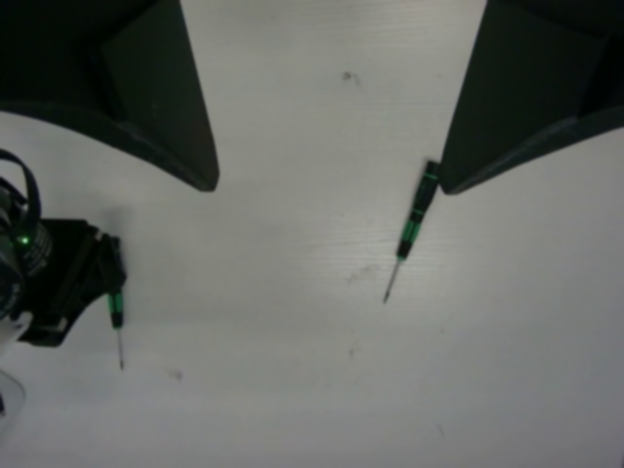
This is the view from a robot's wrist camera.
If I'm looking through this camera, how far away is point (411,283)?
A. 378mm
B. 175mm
A.
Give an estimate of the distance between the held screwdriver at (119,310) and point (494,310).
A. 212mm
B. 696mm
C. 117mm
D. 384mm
D.
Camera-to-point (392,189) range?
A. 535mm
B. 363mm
B.
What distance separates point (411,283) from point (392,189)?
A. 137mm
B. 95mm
B.
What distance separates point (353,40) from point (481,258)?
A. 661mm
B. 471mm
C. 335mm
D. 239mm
D.
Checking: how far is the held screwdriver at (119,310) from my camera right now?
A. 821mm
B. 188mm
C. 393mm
C.
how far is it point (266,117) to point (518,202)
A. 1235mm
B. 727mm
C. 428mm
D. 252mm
D.
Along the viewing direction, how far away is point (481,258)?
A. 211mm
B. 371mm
B.
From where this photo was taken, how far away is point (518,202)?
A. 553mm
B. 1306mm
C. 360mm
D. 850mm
C.
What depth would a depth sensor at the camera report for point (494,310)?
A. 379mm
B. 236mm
A.
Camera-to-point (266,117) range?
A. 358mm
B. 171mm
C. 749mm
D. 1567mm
A.
